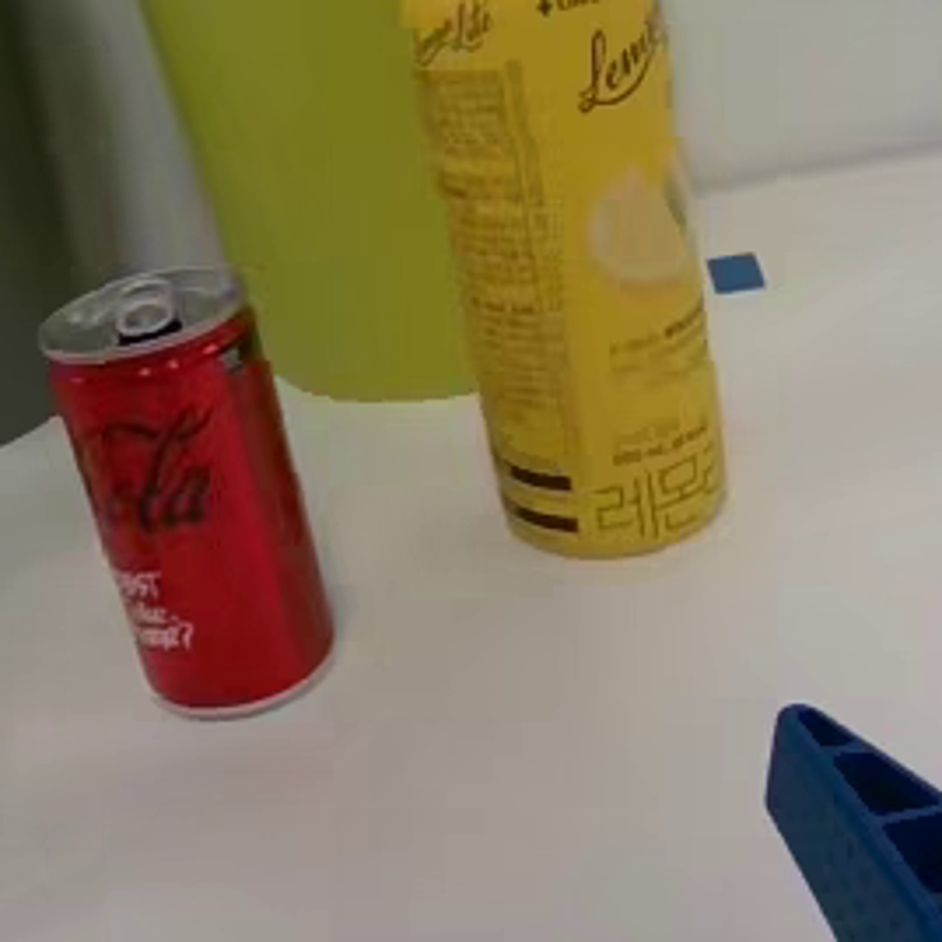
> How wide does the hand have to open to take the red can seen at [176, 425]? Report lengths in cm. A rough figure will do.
About 5 cm.
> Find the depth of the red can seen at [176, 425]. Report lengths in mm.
About 317 mm.
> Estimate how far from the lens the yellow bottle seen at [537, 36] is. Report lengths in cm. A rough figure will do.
About 32 cm.
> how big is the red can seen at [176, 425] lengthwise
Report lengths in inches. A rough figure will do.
About 4 in.
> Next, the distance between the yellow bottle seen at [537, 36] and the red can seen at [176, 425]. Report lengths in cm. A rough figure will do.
About 12 cm.
